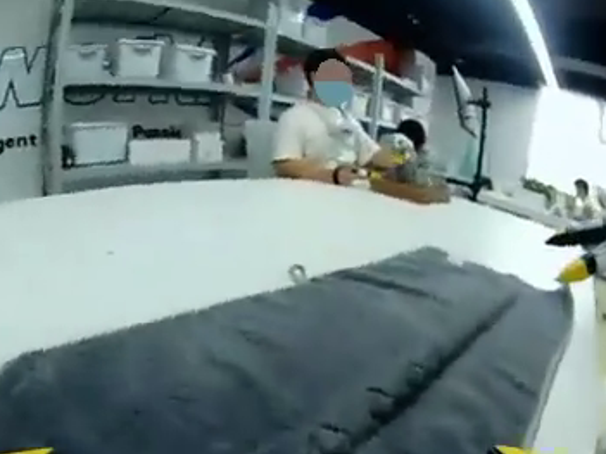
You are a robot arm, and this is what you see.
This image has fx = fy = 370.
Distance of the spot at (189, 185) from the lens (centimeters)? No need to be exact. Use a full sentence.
The range from the camera to the spot at (189, 185) is 115 centimeters.
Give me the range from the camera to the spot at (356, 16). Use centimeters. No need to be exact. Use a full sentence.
From where the picture was taken, the spot at (356, 16) is about 424 centimeters away.
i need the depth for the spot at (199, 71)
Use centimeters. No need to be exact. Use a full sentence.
The depth of the spot at (199, 71) is 226 centimeters.
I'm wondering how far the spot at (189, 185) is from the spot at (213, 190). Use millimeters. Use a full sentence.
The distance separating the spot at (213, 190) and the spot at (189, 185) is roughly 134 millimeters.
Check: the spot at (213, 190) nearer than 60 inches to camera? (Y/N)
Y
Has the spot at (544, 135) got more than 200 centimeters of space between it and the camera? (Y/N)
Y
